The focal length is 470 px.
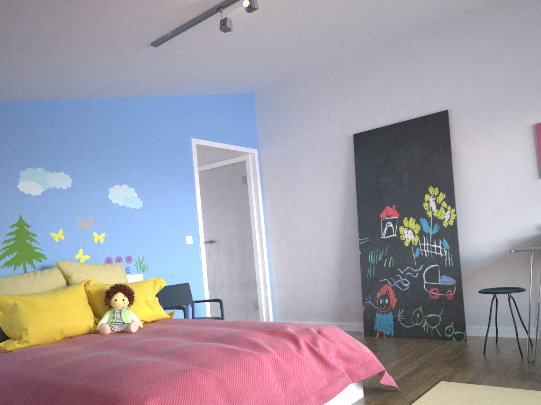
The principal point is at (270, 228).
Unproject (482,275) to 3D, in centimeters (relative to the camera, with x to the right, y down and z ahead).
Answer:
(183, 41, 404)

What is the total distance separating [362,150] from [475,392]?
8.85 ft

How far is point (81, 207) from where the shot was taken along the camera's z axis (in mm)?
3782

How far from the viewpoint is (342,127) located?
489 cm

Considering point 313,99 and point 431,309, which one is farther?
point 313,99

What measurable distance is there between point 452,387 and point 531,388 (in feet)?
1.35

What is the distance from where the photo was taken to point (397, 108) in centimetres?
450

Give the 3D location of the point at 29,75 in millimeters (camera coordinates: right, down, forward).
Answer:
(-1516, -966, 2946)

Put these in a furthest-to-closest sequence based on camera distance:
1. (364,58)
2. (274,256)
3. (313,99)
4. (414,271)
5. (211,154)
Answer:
(211,154) → (274,256) → (313,99) → (364,58) → (414,271)

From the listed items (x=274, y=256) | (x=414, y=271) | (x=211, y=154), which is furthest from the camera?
(x=211, y=154)

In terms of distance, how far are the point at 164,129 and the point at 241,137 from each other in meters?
1.12

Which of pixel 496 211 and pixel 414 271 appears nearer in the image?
pixel 496 211

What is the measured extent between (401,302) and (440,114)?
1744 millimetres

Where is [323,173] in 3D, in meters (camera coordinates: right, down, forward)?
(0.57, -0.59, 5.04)

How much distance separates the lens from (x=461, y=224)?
4141 mm

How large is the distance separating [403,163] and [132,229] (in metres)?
2.56

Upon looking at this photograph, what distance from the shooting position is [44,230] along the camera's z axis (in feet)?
11.6

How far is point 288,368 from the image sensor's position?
7.20 ft

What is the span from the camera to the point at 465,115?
13.5 ft

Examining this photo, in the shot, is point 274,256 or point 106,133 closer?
point 106,133

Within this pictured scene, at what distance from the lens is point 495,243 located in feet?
13.0

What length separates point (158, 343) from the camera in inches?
94.8

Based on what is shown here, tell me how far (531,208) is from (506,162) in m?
0.43
